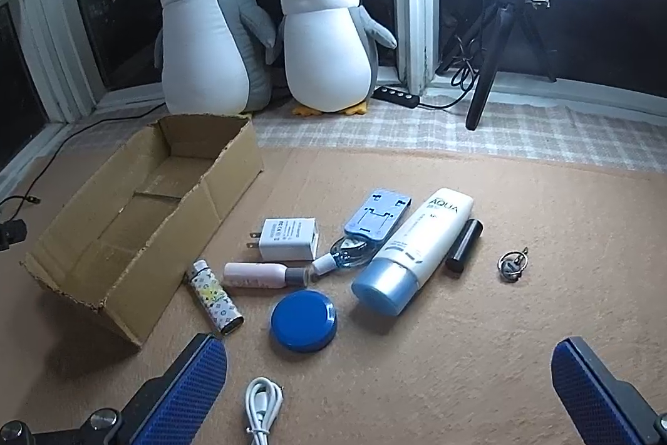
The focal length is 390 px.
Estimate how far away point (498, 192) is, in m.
0.388
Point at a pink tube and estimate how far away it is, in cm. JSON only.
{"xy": [257, 277], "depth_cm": 30.3}
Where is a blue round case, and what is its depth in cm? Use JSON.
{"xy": [302, 321], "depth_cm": 27.6}
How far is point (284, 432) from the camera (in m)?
0.228
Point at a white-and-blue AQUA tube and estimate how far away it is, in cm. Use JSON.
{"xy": [416, 252], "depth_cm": 29.9}
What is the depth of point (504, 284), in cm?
30.7
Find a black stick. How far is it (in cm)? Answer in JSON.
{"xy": [463, 246], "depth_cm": 31.9}
